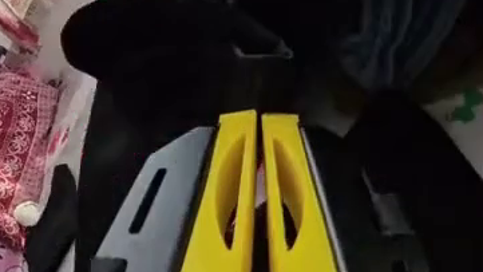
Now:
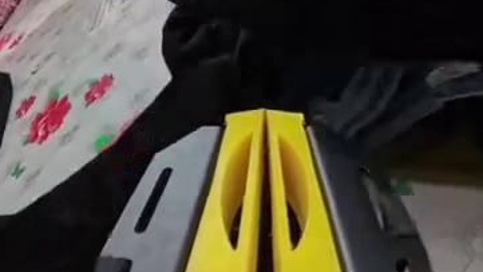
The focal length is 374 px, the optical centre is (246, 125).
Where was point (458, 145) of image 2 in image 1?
out of view
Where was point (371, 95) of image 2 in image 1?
[392, 6]
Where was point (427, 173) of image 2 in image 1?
out of view
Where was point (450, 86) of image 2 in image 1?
out of view
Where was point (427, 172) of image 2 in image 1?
out of view
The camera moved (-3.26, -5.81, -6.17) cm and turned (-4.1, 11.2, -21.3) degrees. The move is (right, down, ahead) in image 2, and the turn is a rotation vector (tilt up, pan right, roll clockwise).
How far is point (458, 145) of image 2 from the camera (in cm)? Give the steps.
Match in image 1: out of view, so can't triangulate
Depth ≈ 42.4 cm
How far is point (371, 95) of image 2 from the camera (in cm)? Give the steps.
Match in image 1: (392, 6)
Lens distortion: too large to triangulate
Depth ≈ 41.9 cm
